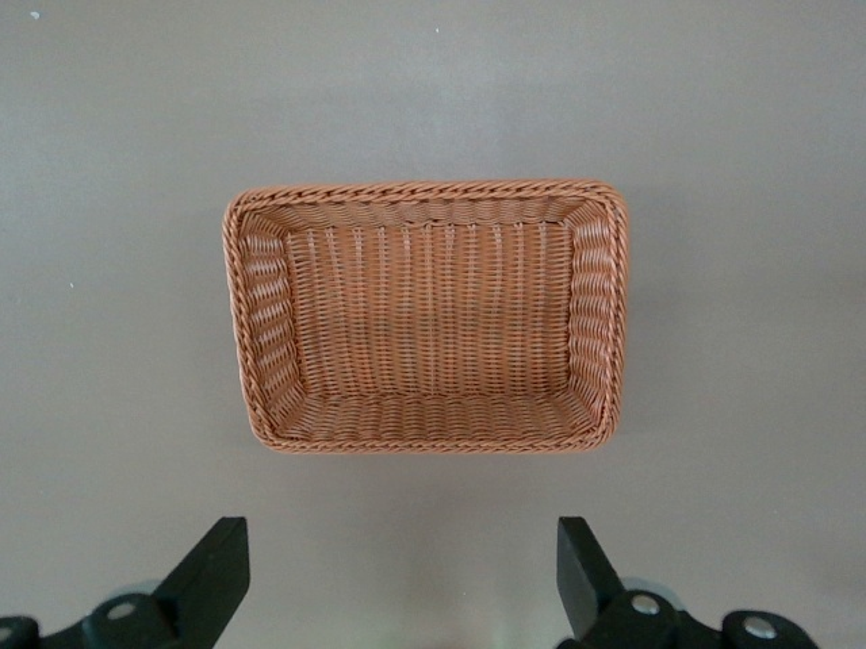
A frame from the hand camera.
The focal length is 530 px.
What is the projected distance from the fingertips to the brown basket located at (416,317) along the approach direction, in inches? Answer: 14.2 inches
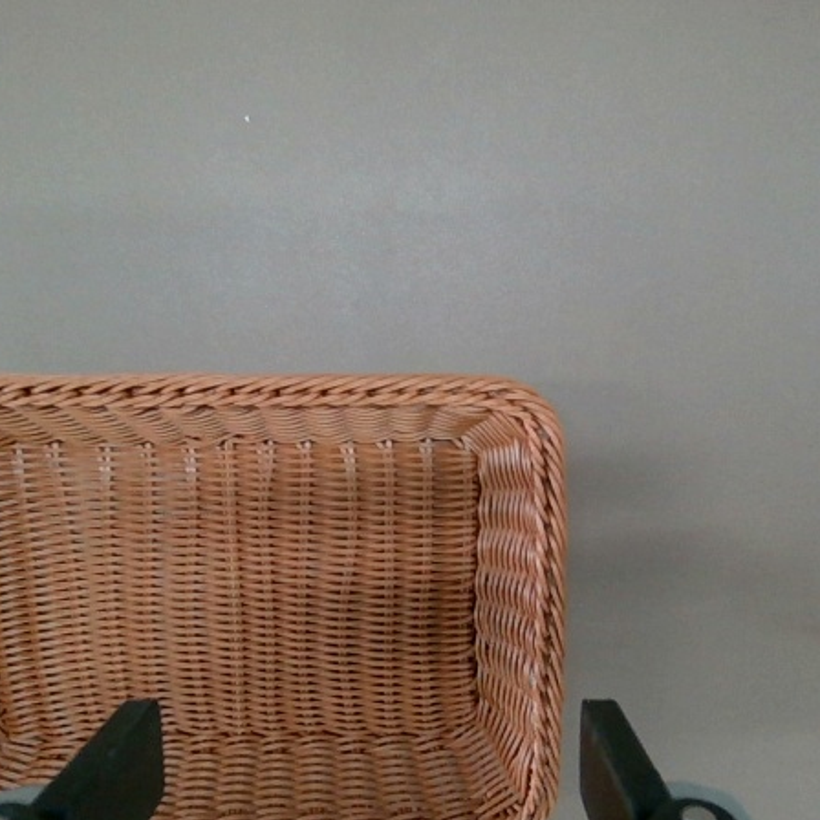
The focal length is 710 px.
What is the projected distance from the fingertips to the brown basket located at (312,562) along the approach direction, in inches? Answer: 9.1 inches
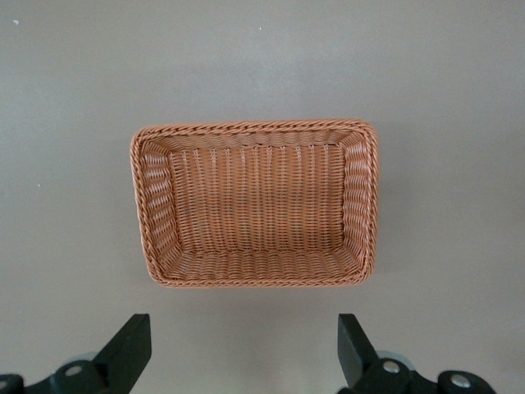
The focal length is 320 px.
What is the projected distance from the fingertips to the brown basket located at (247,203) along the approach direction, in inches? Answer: 13.9 inches
